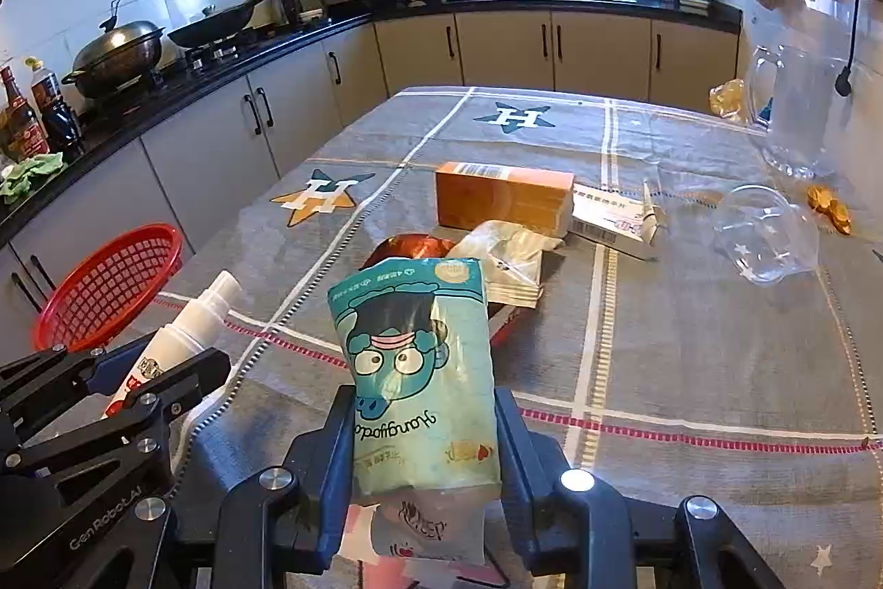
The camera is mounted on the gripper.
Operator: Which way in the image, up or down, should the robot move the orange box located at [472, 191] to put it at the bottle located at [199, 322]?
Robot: down
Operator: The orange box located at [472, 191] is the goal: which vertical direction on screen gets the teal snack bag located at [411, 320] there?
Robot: up
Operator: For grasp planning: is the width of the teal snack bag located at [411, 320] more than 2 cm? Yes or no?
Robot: yes
